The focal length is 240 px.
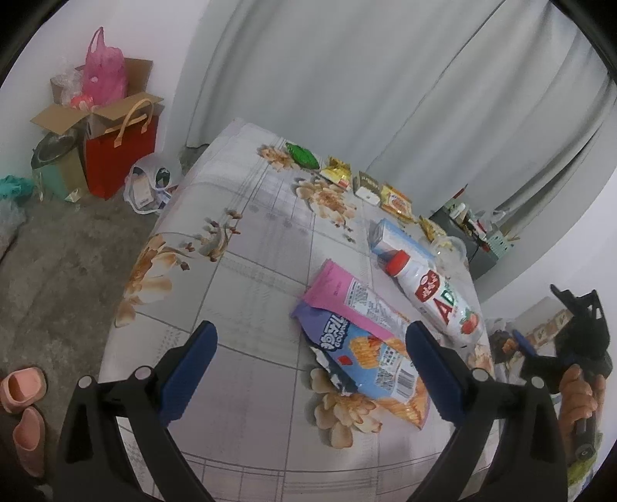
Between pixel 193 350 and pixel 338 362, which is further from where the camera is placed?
pixel 338 362

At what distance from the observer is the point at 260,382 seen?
180 millimetres

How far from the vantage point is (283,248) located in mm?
287

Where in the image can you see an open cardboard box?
[77,112]

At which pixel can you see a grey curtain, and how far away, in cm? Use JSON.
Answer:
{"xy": [366, 77], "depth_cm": 74.4}

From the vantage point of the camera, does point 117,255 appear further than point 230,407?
Yes

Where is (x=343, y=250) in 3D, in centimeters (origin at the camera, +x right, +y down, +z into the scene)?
(5.1, -1.5, 34.0)

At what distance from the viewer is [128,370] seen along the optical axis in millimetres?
130

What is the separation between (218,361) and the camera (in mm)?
174

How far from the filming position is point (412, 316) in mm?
326

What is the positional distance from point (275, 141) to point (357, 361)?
453 mm

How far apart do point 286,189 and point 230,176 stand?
9.2 centimetres

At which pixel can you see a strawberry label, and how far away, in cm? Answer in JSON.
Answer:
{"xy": [436, 297], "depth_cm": 30.7}

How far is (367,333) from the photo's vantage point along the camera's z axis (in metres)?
0.239

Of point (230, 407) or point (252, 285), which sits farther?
point (252, 285)

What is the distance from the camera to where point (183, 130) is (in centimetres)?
91.9

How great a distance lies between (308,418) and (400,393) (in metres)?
0.107

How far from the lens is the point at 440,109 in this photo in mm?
766

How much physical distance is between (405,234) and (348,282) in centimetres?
18.8

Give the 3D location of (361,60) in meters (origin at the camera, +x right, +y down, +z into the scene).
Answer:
(0.222, -0.816, 0.690)

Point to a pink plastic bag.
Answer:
(104, 73)
